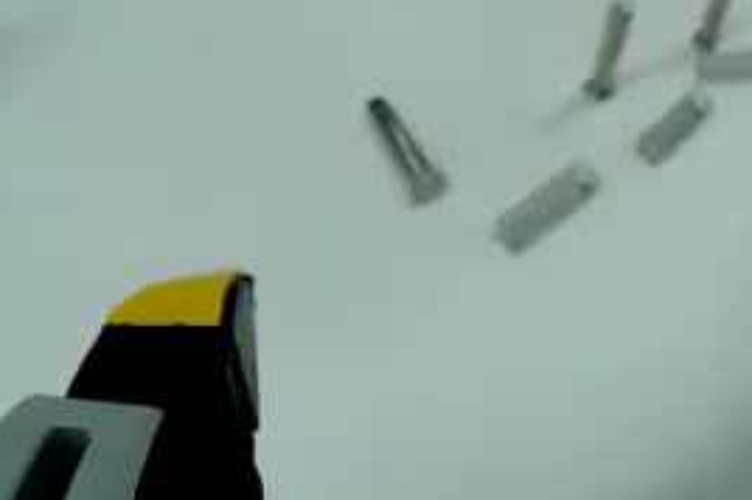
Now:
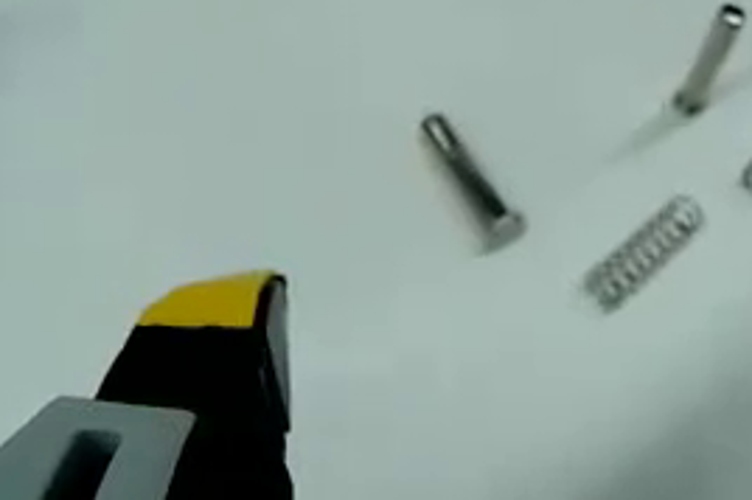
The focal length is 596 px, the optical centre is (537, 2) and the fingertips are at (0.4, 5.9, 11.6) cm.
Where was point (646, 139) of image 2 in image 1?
[561, 116]
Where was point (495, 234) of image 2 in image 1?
[422, 193]
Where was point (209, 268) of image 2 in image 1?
[179, 262]
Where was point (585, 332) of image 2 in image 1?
[492, 271]
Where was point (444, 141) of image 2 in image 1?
[385, 120]
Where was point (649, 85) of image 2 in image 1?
[568, 71]
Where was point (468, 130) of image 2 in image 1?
[405, 110]
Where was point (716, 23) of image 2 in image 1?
[610, 16]
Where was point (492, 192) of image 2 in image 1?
[423, 159]
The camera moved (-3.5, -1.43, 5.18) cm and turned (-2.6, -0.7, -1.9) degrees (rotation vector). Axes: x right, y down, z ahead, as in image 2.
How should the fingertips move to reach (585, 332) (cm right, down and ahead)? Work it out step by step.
Same point in image 1: (492, 271)
Lens distortion: too large to triangulate
Depth by eye ~ 18.1 cm
Right of the camera ~ 1.6 cm
Down from the camera ~ 11.3 cm
Offset = (right, down, depth) - fingertips = (1.6, 11.3, 18.1) - (0.4, 5.9, 11.6) = (1.2, 5.4, 6.5) cm
Between the fingers? no
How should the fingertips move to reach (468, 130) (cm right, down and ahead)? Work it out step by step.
Same point in image 1: (405, 110)
Lens distortion: small
Corrected for the turn = (405, 110) rotated by (2.6, 0.7, 1.9) degrees = (410, 78)
Disparity in x = 410 - 468 = -58 px
Pixels from centre = 410 - 537 = -127 px
Depth = (focal length * move right - pixels from centre * move ahead) / disparity = (596 * (-3.5) - (-127) * 5.18) / (-58) = (-2086 - (-657.86)) / (-58) = -1428.14 / (-58) = 24.6 cm
Right of the camera = (x - centre x) * depth / focal length = (468 - 537) * 24.6 / 596 = -2.8 cm
Down from the camera = (y - centre y) * depth / focal length = (130 - 2) * 24.6 / 596 = 5.3 cm
Offset = (right, down, depth) - fingertips = (-2.8, 5.3, 24.6) - (0.4, 5.9, 11.6) = (-3.2, -0.6, 13.0) cm
Between the fingers? no
